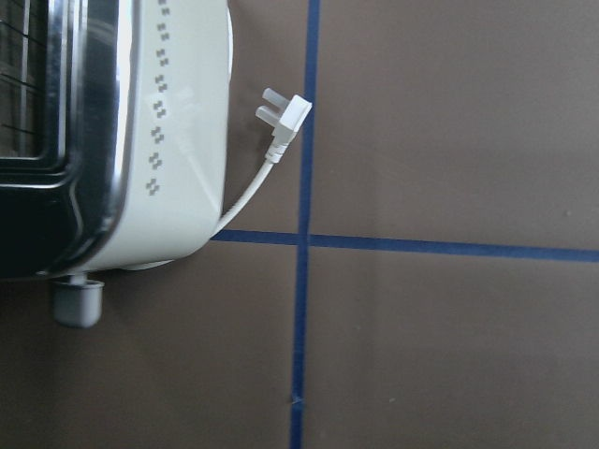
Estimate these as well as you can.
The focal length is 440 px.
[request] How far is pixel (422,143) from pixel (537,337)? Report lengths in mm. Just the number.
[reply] 178
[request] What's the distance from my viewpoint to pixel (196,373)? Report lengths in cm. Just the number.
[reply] 36.8
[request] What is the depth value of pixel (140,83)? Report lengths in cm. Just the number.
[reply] 19.6
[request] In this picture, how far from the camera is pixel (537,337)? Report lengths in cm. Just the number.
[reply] 34.2
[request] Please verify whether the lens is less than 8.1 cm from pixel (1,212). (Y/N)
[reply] N
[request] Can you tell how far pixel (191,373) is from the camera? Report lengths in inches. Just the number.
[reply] 14.5
